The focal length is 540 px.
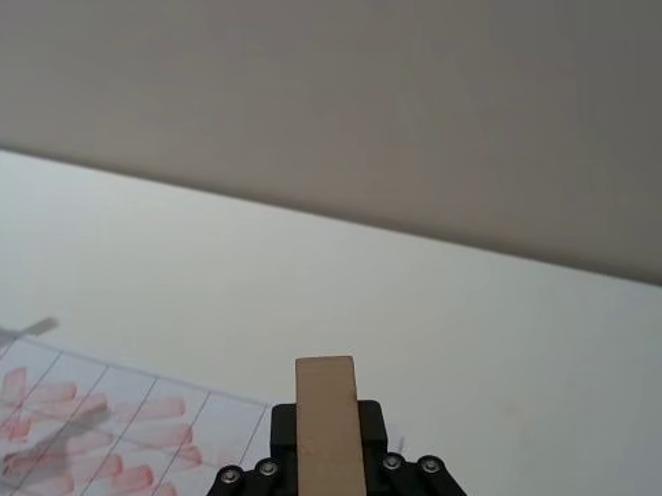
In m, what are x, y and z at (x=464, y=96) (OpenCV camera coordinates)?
(0.084, -0.095, 0.347)

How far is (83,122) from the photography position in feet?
1.54

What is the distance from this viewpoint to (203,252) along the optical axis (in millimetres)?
373

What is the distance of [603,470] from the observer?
0.853 feet

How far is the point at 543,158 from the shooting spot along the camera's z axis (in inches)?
13.69

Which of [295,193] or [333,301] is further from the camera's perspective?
[295,193]

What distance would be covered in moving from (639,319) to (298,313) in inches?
8.14

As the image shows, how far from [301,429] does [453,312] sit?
20.6cm

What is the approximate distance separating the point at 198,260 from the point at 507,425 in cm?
22.0

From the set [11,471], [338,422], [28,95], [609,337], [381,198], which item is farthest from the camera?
[28,95]

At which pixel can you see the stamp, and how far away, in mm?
[328, 433], 143 mm

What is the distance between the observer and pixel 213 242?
380 mm

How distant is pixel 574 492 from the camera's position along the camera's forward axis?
9.95 inches

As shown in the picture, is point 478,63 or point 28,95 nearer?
point 478,63

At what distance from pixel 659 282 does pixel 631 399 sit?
0.352 ft

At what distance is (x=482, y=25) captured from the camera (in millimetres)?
323

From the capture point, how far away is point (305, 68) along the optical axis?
1.240ft

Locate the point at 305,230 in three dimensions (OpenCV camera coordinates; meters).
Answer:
(-0.018, -0.012, 0.389)
